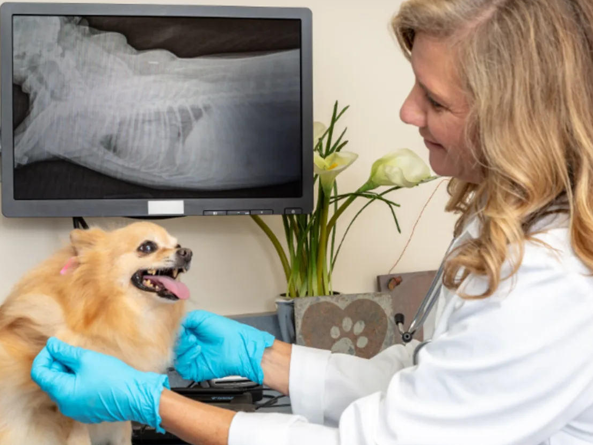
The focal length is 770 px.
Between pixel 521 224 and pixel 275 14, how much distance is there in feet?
2.90

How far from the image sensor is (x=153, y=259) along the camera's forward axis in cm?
116

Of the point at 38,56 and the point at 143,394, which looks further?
the point at 38,56

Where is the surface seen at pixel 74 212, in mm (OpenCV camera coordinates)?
(-427, -19, 1503)

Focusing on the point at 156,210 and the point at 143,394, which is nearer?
the point at 143,394

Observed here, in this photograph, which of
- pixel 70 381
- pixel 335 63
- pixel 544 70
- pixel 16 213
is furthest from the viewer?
pixel 335 63

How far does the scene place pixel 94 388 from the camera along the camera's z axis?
3.30 ft

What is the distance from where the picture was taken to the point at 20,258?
1.57m

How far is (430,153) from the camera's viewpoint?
39.7 inches

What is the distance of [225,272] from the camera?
5.66 ft

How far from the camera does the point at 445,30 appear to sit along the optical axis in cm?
90

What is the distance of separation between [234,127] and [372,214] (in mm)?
461

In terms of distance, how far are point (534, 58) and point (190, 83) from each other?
867 millimetres

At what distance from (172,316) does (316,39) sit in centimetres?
85

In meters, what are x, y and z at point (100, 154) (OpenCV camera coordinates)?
(-0.38, -0.13, 1.52)

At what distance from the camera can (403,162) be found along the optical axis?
1588mm

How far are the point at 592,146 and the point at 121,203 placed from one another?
959 millimetres

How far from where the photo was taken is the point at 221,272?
1.72m

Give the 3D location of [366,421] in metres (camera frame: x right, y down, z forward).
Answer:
(0.08, 0.22, 0.87)

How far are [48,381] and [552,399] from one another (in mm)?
628

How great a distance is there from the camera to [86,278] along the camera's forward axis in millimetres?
1119

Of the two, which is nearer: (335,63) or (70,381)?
(70,381)

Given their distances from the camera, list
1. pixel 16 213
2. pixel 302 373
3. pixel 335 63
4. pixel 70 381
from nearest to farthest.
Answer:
pixel 70 381 → pixel 302 373 → pixel 16 213 → pixel 335 63
